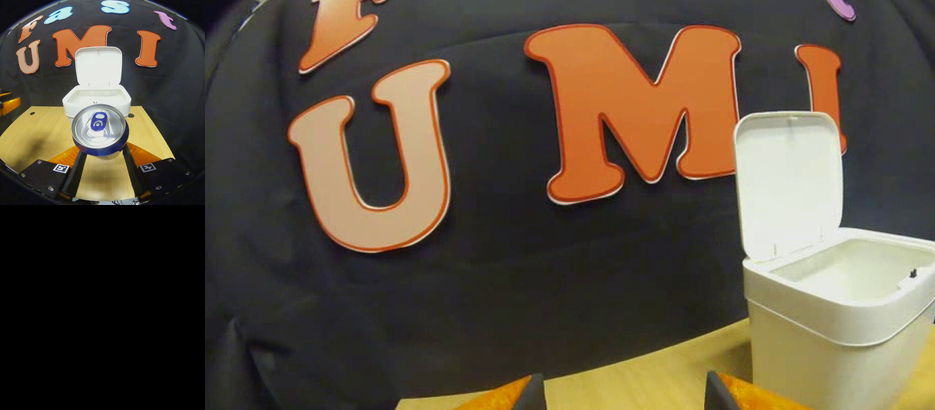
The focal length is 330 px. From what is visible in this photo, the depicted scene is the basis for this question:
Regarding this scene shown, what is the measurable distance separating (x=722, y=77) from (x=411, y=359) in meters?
0.811

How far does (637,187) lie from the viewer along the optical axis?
1.709 feet

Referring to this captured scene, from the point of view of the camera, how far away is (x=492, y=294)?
509 mm

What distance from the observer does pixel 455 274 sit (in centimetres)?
49.7

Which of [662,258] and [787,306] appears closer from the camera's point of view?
[787,306]

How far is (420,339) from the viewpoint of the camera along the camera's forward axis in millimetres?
499

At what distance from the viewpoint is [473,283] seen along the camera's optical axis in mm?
503

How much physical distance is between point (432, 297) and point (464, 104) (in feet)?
1.161

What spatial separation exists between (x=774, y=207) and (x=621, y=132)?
25.8cm

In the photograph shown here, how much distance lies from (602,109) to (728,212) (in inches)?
12.29

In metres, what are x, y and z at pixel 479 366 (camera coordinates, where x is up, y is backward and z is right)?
(-0.328, -0.518, -0.181)

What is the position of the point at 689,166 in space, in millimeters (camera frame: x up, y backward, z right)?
(78, -513, 196)

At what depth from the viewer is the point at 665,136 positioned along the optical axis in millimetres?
498

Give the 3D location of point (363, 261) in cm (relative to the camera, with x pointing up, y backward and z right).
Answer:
(-9.5, -47.3, -36.2)

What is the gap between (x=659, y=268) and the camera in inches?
21.56

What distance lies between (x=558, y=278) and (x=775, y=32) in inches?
28.13

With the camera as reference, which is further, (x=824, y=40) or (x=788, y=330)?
(x=824, y=40)

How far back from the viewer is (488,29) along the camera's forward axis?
435 millimetres

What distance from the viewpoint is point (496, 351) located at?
1.705ft

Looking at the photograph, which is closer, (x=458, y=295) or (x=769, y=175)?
(x=769, y=175)

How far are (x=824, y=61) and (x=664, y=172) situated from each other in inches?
21.25
